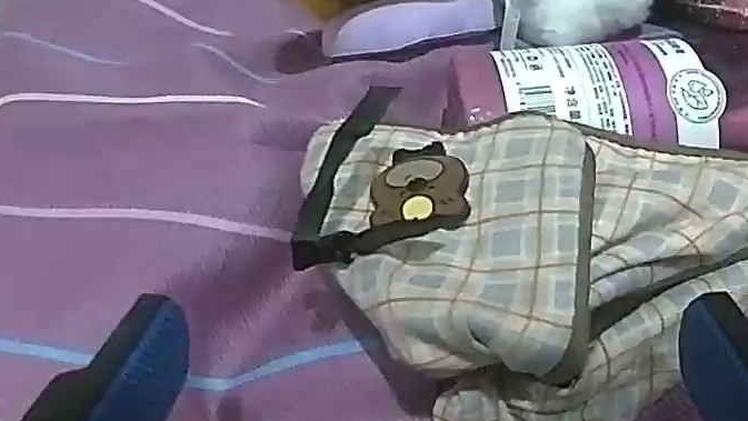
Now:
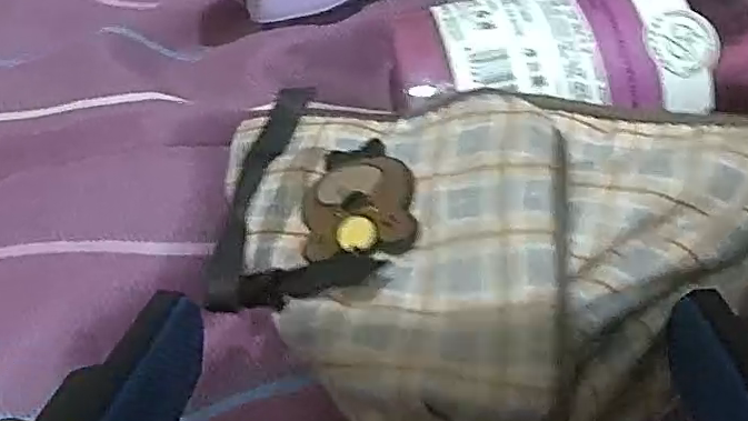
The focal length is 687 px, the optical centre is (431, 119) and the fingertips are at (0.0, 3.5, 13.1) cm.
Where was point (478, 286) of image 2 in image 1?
[517, 251]
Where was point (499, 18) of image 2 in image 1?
[546, 62]
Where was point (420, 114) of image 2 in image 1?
[475, 129]
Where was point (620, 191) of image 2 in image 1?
[638, 191]
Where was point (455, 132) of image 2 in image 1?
[504, 140]
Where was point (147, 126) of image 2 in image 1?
[233, 123]
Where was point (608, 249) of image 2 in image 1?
[625, 234]
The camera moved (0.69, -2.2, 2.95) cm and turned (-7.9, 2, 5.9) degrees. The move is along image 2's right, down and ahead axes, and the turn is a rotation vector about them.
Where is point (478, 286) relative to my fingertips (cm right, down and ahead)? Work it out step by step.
In image 1: (517, 251)
Lens distortion: small
Without the rotation = (517, 251) rotated by (7.9, -2, -5.9) degrees = (500, 146)
Disparity in y = 146 − 286 = -140 px
Pixels from centre = 146 − 119 = 27 px
Depth = (focal length × move down − pixels from centre × move ahead) / disparity = (687 × (-2.2) − 27 × 2.95) / (-140) = (-1511.4 − 79.65) / (-140) = -1591.05 / (-140) = 11.4 cm
Right of the camera = (x − centre x) × depth / focal length = (478 − 431) × 11.4 / 687 = 0.8 cm
Down from the camera = (y − centre y) × depth / focal length = (286 − 119) × 11.4 / 687 = 2.8 cm
Offset = (right, down, depth) − fingertips = (0.8, 2.8, 11.4) − (0.0, 3.5, 13.1) = (0.8, -0.7, -1.7) cm
Would the fingertips close on that exact spot? maybe
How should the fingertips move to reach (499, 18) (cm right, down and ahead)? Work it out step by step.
In image 1: (546, 62)
Lens distortion: small
Without the rotation = (546, 62) rotated by (7.9, -2, -5.9) degrees = (512, -45)
Disparity in y = -45 − 18 = -63 px
Pixels from centre = -45 − 119 = -164 px
Depth = (focal length × move down − pixels from centre × move ahead) / disparity = (687 × (-2.2) − (-164) × 2.95) / (-63) = (-1511.4 − (-483.8)) / (-63) = -1027.6 / (-63) = 16.3 cm
Right of the camera = (x − centre x) × depth / focal length = (499 − 431) × 16.3 / 687 = 1.6 cm
Down from the camera = (y − centre y) × depth / focal length = (18 − 119) × 16.3 / 687 = -2.4 cm
Offset = (right, down, depth) − fingertips = (1.6, -2.4, 16.3) − (0.0, 3.5, 13.1) = (1.6, -5.9, 3.2) cm
Would the fingertips close on that exact spot? no
